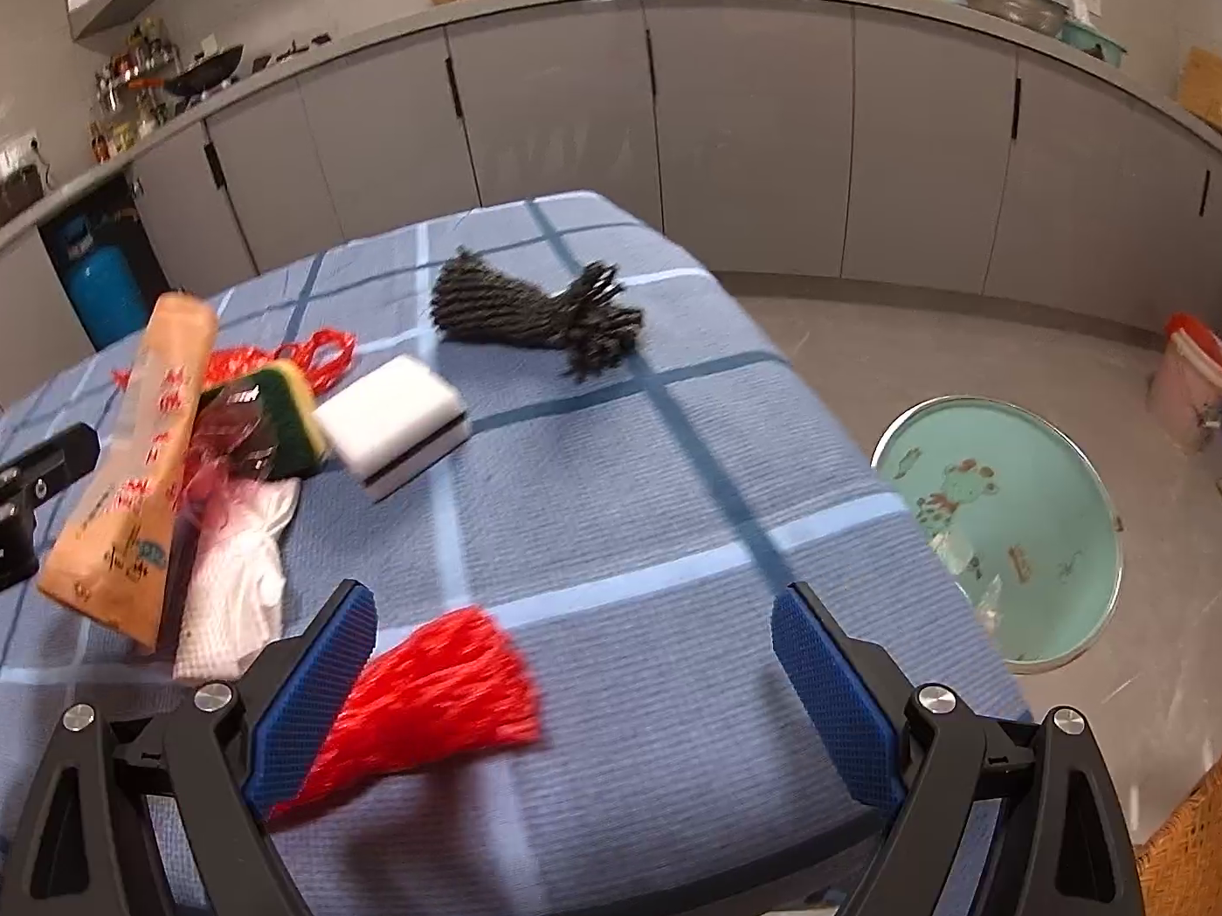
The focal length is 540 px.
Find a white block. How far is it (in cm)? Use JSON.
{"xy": [396, 429], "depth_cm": 22.0}
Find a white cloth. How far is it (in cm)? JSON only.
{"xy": [238, 577], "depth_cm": 17.7}
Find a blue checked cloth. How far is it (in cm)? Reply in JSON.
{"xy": [658, 481], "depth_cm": 21.0}
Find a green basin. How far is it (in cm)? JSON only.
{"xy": [998, 533], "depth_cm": 37.9}
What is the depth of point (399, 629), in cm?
17.5
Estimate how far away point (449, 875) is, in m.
0.111
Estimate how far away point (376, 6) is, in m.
1.254
